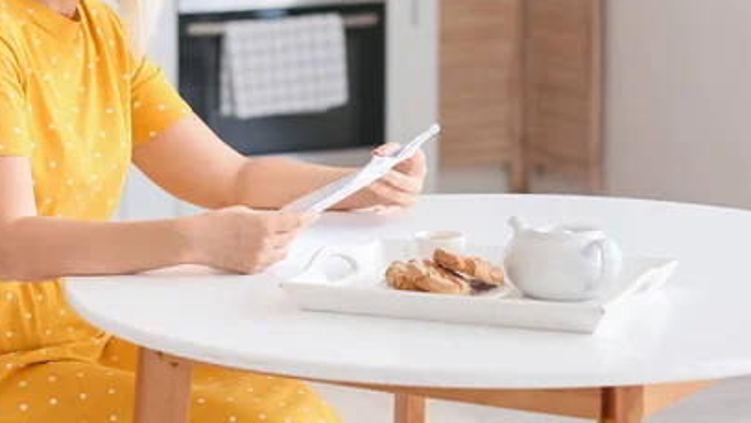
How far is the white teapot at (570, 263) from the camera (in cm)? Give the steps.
Edges: (503, 259), (622, 259)
Actual size ≈ 12.0 cm
Apparent size = 622 - 503 = 119 px
Focal length ≈ 1860 px
Distance = focal length * actual size / apparent size = 1860 * 12.0 / 119 = 187.6 cm
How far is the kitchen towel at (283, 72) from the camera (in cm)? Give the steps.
Edges: (220, 66), (346, 66)
Actual size ≈ 32.7 cm
Apparent size = 346 - 220 = 126 px
Distance = focal length * actual size / apparent size = 1860 * 32.7 / 126 = 482.7 cm
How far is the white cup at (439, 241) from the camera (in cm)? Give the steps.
Edges: (413, 246), (466, 239)
Actual size ≈ 6.0 cm
Apparent size = sqrt((466 - 413)^2 + (246 - 239)^2) = 53 px
Distance = focal length * actual size / apparent size = 1860 * 6.0 / 53 = 210.6 cm
